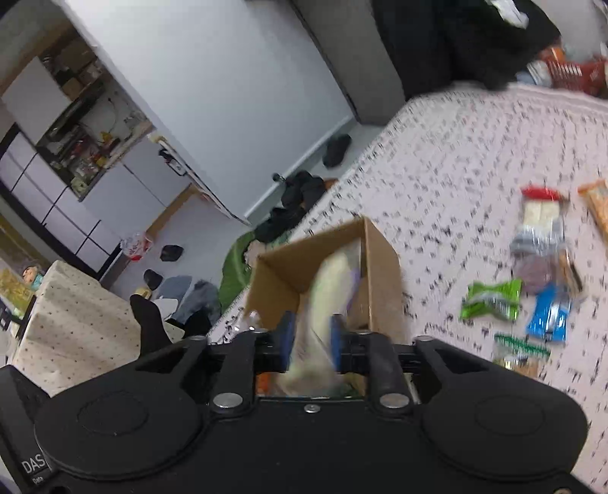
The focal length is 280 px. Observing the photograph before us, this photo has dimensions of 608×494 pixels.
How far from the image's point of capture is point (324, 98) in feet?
4.63

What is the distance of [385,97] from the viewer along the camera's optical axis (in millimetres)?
1277

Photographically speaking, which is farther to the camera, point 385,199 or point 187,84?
point 187,84

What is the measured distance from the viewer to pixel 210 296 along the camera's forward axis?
1.23m

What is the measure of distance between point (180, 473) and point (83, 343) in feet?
2.27

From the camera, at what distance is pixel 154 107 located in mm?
953

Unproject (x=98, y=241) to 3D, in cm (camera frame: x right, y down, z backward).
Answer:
(-214.5, -10.1, -226.0)

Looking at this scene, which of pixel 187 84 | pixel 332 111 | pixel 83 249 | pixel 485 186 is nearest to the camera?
pixel 485 186

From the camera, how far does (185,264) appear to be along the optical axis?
1581 mm

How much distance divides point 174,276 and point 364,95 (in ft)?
4.98

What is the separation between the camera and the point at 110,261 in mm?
2395

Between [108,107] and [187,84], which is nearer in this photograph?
[187,84]

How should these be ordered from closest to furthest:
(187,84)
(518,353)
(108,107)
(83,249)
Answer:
(518,353), (187,84), (108,107), (83,249)

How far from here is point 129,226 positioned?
2062mm

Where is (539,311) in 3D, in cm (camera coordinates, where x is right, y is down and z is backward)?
(21.1, 5.6, -19.7)

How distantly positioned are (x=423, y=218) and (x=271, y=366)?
0.33 meters

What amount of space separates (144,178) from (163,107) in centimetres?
127.8

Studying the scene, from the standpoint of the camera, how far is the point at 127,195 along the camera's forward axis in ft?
6.44

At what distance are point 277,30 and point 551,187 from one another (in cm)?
141.0

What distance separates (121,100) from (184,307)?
216.8 centimetres

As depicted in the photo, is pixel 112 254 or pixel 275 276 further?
pixel 112 254

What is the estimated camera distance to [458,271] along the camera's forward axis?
0.950 ft

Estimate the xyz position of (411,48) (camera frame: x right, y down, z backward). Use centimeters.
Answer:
(21.0, -42.9, -45.9)
